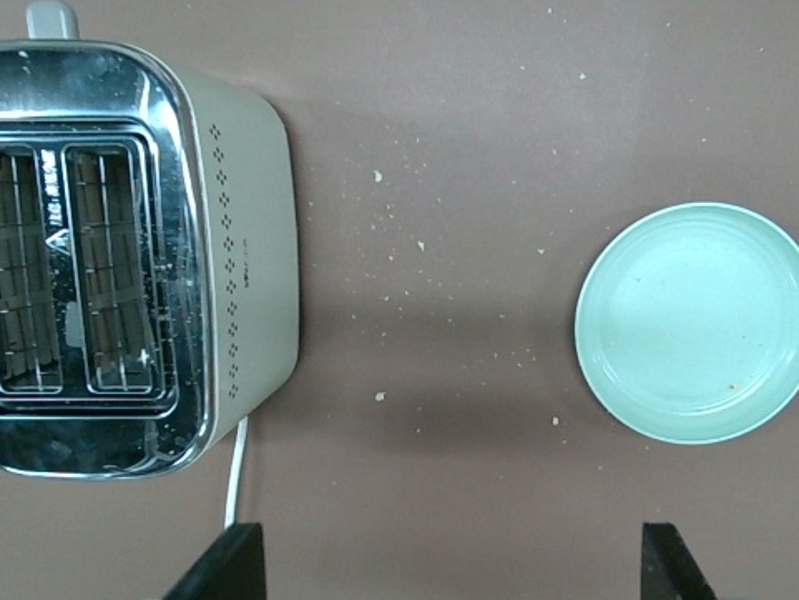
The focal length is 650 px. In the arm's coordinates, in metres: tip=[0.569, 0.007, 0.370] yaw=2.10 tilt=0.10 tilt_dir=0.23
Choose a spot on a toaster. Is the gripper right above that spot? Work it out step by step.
Toaster: at (130, 251)
Where the gripper would land: (496, 284)
Offset right in the picture ~ -0.214 m
Offset up in the picture ~ 0.050 m
Picture right, in the arm's axes = (cos(yaw), sin(yaw)) = (cos(2.10), sin(2.10)) = (-0.505, 0.863)
Picture up, in the arm's axes = (-sin(yaw), cos(yaw)) = (-0.863, -0.505)
Move = offset right * picture right + offset up * picture up = -0.214 * (-0.505, 0.863) + 0.050 * (-0.863, -0.505) = (0.065, -0.210) m
New position = tip + move = (0.569, 0.007) + (0.065, -0.210) = (0.634, -0.203) m
Length of the move = sqrt(0.065**2 + (-0.210)**2) = 0.220 m
Lined up (within 0.02 m)? 0.220 >= 0.02, so no
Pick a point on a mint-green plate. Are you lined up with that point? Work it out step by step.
Mint-green plate: at (698, 314)
Where the gripper would land: (496, 284)
Offset right in the picture ~ 0.166 m
Offset up in the picture ~ -0.027 m
Picture right, in the arm's axes = (cos(yaw), sin(yaw)) = (cos(2.10), sin(2.10)) = (-0.505, 0.863)
Picture up, in the arm's axes = (-sin(yaw), cos(yaw)) = (-0.863, -0.505)
Move = offset right * picture right + offset up * picture up = 0.166 * (-0.505, 0.863) + (-0.027) * (-0.863, -0.505) = (-0.061, 0.157) m
New position = tip + move = (0.569, 0.007) + (-0.061, 0.157) = (0.508, 0.164) m
Length of the move = sqrt((-0.061)**2 + 0.157**2) = 0.168 m
Lined up (within 0.02 m)? 0.168 >= 0.02, so no
